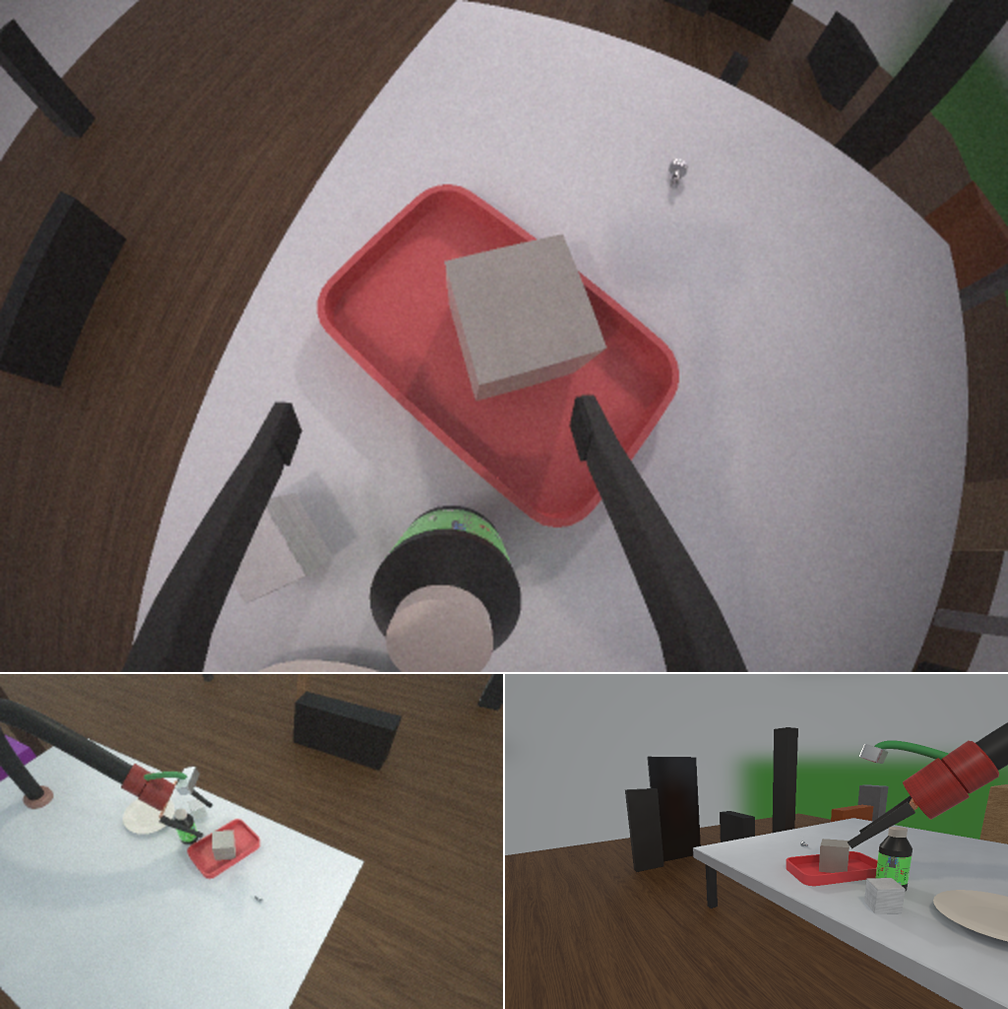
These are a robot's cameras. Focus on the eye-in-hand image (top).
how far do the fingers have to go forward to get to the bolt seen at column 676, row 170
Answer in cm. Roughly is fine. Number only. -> 17
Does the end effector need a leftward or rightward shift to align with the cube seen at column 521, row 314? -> right
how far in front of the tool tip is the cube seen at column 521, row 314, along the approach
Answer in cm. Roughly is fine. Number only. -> 5
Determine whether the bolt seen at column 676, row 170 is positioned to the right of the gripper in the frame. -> yes
